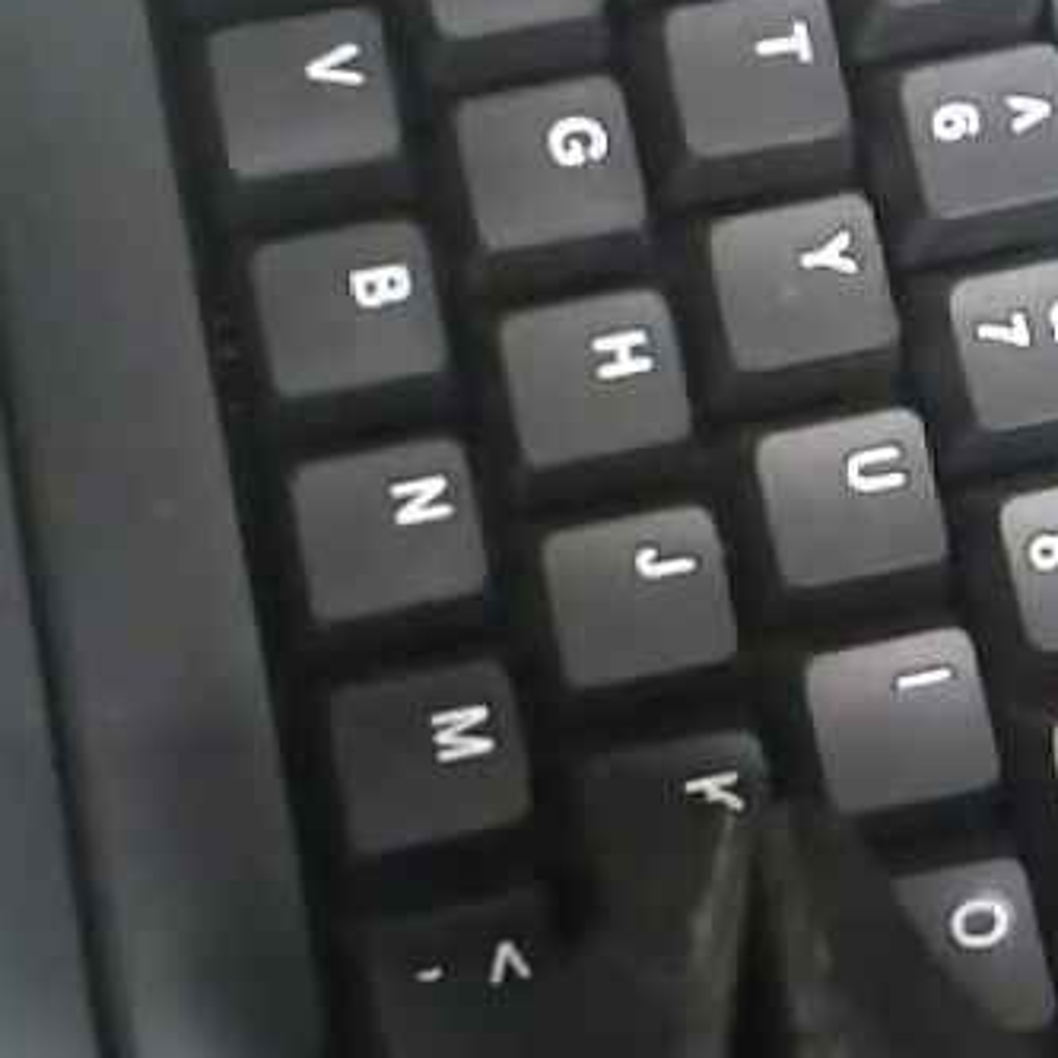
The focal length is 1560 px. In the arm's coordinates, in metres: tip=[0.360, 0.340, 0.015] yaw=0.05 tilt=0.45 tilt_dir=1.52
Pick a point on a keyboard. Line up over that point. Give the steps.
Keyboard: at (506, 347)
Going straight down, the gripper lands at: (747, 983)
Error right in the picture ≈ -0.021 m
Error up in the picture ≈ 0.052 m
Picture right, in the arm's axes = (cos(yaw), sin(yaw)) = (cos(0.05), sin(0.05)) = (0.999, 0.050)
Picture up, in the arm's axes = (-sin(yaw), cos(yaw)) = (-0.050, 0.999)
Move = error right × picture right + error up × picture up = -0.021 × (0.999, 0.050) + 0.052 × (-0.050, 0.999) = (-0.024, 0.051) m
New position = tip + move = (0.360, 0.340) + (-0.024, 0.051) = (0.336, 0.391) m
Distance to move = √((-0.024)² + 0.051²) = 0.056 m
Already lined up (within 0.02 m)? 0.056 ≥ 0.02, so no
